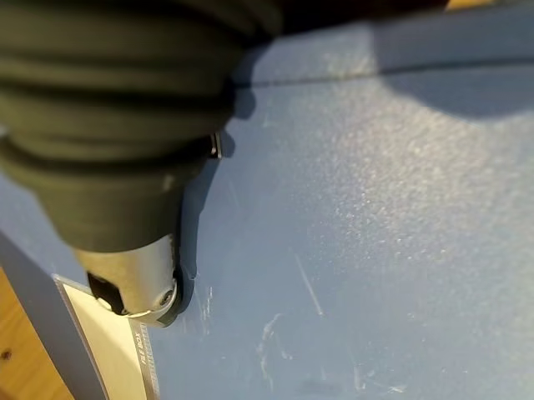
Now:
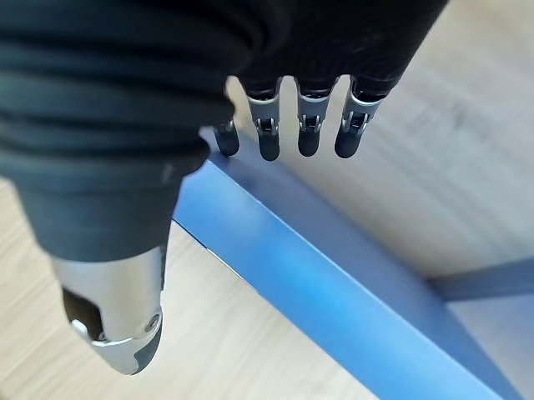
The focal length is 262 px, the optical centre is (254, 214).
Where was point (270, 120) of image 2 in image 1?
moved
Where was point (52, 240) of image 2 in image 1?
on the gripper
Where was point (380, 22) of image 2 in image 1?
on the gripper
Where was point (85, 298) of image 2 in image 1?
on the gripper
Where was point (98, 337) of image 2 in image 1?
on the gripper
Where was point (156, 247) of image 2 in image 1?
on the gripper
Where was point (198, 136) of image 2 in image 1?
on the gripper
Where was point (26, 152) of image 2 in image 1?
on the gripper
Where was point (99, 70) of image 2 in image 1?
on the gripper
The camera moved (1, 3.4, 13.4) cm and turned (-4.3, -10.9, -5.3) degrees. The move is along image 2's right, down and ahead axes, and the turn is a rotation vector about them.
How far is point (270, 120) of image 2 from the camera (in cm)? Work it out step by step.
Same point in image 1: it moved, so can't triangulate
Estimated depth: about 14.5 cm
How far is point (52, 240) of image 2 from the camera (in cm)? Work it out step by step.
Same point in image 1: it moves with the camera, so can't triangulate
Estimated depth: about 6.4 cm
